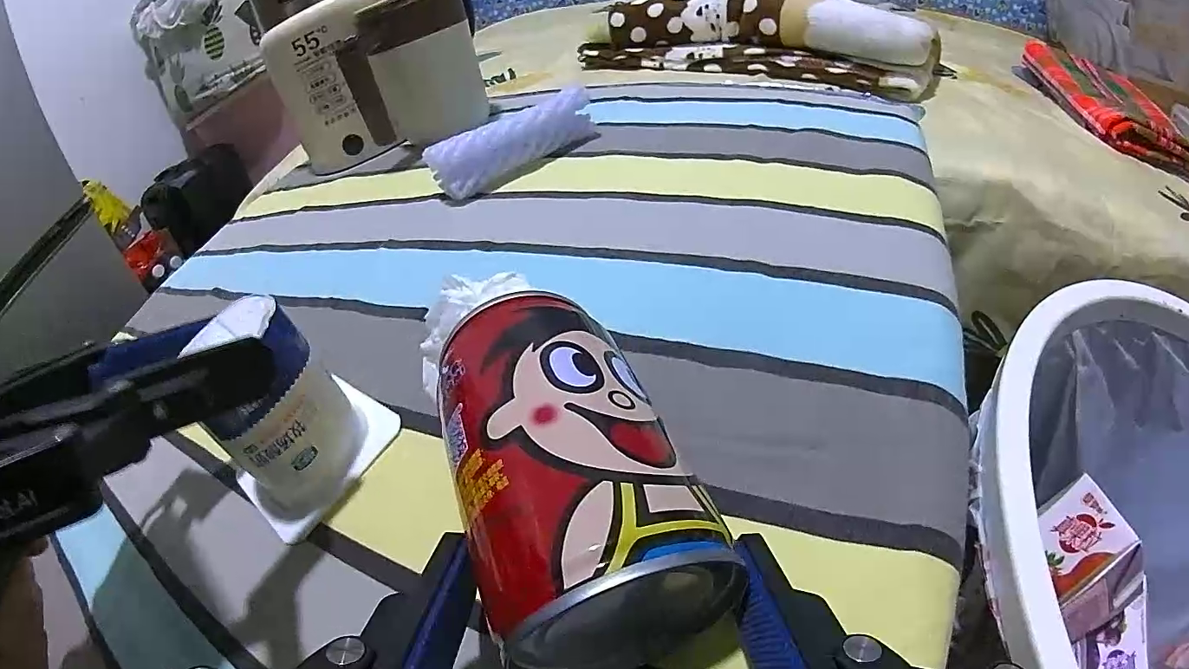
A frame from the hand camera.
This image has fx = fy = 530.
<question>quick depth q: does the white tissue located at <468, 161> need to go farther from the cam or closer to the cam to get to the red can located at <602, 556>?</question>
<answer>closer</answer>
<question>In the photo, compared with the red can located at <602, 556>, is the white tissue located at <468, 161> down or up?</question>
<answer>up</answer>
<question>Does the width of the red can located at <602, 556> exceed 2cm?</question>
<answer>yes</answer>
